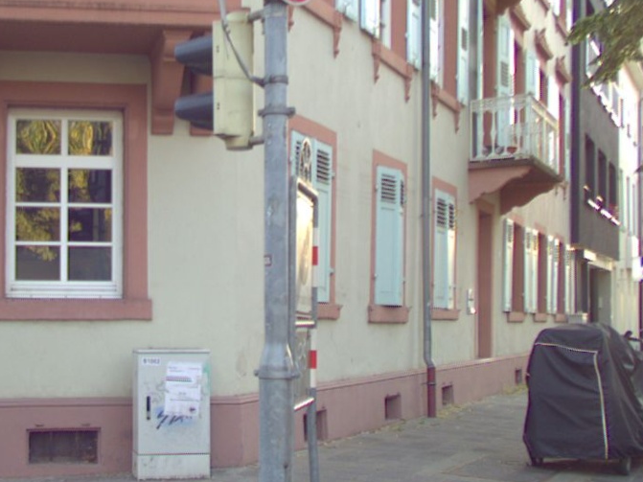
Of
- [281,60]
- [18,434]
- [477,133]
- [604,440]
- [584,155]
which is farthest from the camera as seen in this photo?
[584,155]

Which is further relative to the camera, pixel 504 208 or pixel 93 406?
pixel 504 208

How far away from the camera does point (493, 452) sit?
980 cm

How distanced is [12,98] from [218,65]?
379cm

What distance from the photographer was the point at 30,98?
777 cm

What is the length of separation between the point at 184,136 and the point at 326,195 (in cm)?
231

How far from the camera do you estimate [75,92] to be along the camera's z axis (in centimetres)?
790

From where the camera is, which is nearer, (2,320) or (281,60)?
(281,60)

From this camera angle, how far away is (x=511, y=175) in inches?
617

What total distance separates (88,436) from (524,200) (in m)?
11.5

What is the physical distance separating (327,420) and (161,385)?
2876 millimetres

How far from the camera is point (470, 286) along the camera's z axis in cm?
1580

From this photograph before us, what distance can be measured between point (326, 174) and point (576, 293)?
16.9 metres

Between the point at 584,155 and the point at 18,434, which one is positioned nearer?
the point at 18,434

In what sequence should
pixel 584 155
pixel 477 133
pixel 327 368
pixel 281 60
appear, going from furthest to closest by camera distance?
pixel 584 155, pixel 477 133, pixel 327 368, pixel 281 60

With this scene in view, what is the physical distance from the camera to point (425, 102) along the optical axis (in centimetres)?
1330

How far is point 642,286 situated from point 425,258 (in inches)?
1174

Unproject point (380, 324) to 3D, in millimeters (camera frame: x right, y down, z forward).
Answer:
(664, 962, 11681)

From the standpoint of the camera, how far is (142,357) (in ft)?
25.3

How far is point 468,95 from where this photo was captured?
15797 mm

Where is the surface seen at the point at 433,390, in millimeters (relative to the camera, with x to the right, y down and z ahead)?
(1403, 1891, 12962)

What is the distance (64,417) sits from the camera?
7.62 metres

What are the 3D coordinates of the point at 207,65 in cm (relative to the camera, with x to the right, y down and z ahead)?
(-56, -83, 470)
